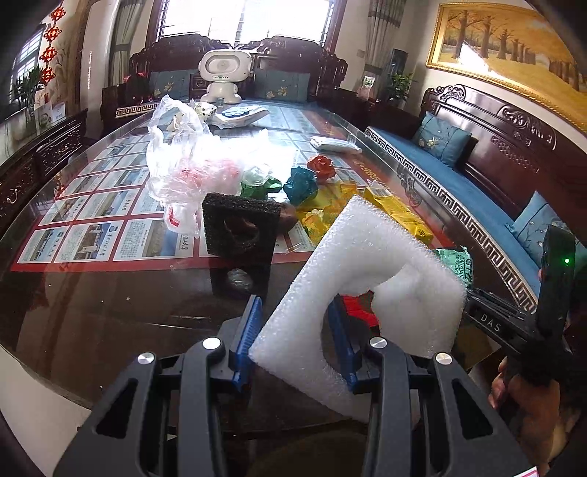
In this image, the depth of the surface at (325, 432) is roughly 0.12 m.
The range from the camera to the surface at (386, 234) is 0.09 m.
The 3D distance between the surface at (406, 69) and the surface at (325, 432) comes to 2.55 m.
